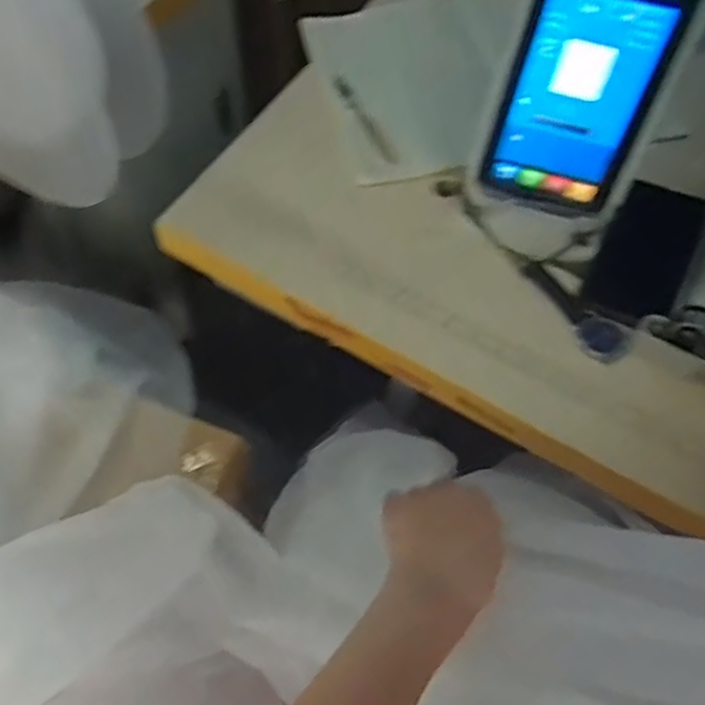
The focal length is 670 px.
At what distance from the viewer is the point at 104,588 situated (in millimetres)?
622

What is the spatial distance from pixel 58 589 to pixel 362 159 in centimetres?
49.8

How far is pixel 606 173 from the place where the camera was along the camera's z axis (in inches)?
22.47

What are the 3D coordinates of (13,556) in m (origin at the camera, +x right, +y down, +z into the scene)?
(-0.307, 0.185, 0.585)

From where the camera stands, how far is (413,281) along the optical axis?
1.998 ft

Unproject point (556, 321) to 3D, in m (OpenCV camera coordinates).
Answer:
(0.175, -0.026, 0.595)

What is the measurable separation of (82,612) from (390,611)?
1.179 ft

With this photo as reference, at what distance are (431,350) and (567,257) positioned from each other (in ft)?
0.494

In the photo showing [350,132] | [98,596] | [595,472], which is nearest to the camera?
[595,472]

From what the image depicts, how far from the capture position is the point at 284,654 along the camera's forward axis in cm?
59.1

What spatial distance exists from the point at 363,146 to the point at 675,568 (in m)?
0.464

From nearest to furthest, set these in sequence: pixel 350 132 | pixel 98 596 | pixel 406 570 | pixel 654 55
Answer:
1. pixel 406 570
2. pixel 654 55
3. pixel 98 596
4. pixel 350 132

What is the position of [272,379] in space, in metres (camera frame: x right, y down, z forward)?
(-0.130, 0.044, 1.081)

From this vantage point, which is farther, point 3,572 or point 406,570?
point 3,572

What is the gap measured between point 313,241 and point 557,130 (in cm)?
23.7

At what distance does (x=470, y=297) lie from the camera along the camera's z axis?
0.591 m

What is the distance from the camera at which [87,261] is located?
1.167 meters

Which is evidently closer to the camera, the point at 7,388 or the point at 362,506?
the point at 362,506

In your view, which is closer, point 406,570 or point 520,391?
point 406,570

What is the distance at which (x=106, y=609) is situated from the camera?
619 mm

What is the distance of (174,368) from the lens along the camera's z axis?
0.852 m

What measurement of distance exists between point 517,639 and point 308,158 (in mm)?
480

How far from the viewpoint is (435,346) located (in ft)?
1.938
